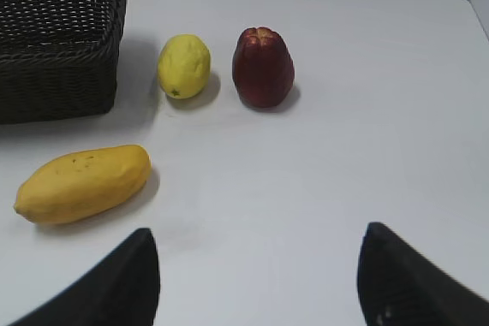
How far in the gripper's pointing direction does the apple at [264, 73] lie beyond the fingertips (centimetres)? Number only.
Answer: 36.1
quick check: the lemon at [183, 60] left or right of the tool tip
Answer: left
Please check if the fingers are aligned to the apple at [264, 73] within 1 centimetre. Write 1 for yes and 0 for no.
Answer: 0
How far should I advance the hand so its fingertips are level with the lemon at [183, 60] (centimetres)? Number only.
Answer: 37.5
